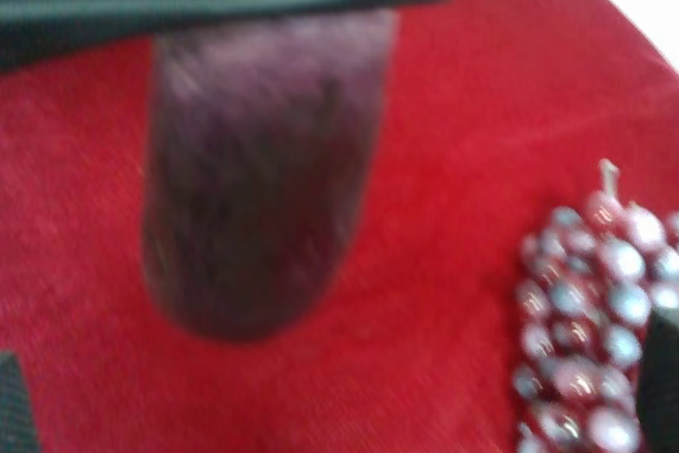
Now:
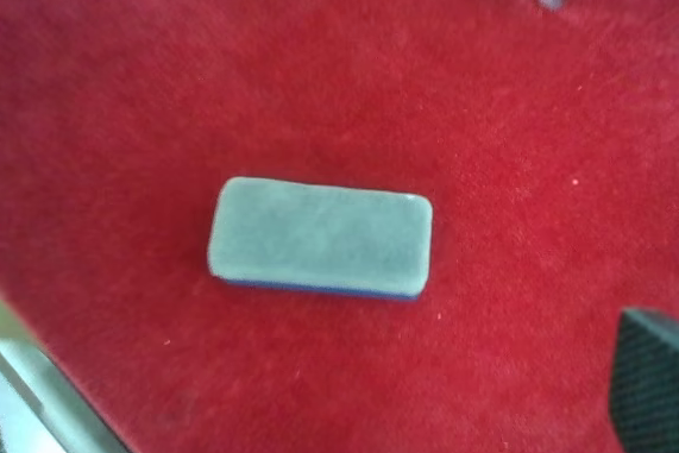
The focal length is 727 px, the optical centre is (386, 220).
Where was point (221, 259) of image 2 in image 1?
out of view
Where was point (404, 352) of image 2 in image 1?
out of view
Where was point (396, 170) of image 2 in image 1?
out of view
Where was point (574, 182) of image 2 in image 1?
out of view
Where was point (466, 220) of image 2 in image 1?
out of view
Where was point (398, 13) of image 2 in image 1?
out of view
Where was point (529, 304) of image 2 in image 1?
out of view
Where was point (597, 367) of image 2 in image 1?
out of view
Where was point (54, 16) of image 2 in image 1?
out of view
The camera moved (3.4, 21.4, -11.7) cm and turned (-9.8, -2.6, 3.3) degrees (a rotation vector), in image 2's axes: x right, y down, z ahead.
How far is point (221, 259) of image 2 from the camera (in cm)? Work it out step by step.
Same point in image 1: out of view, so can't triangulate
Estimated depth ~ 36.9 cm
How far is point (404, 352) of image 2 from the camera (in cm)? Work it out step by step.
Same point in image 1: out of view, so can't triangulate
Estimated depth ~ 37.6 cm
